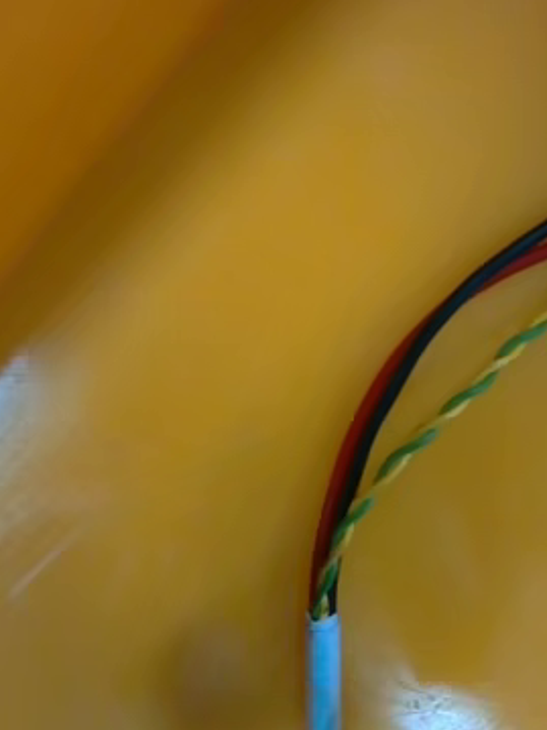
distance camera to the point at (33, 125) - 9 cm
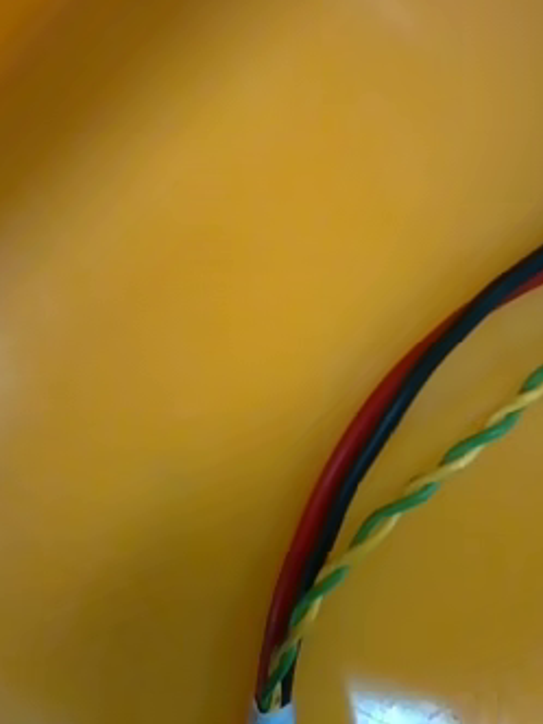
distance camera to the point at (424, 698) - 9 cm
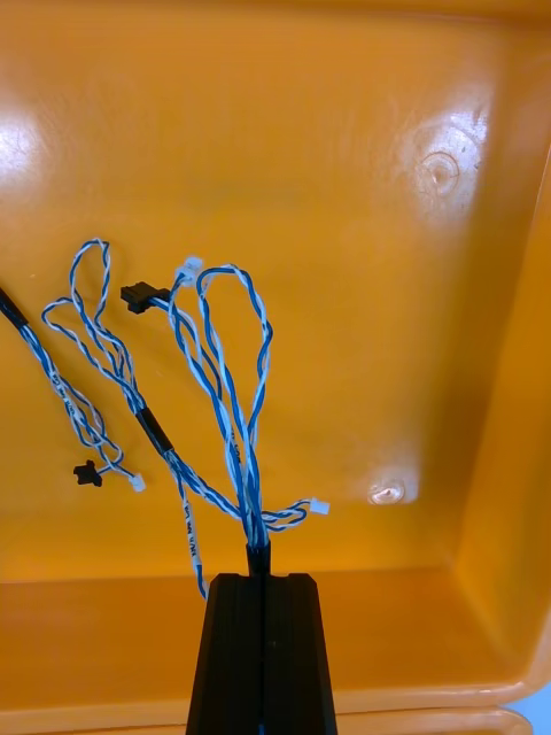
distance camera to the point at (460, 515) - 25 cm
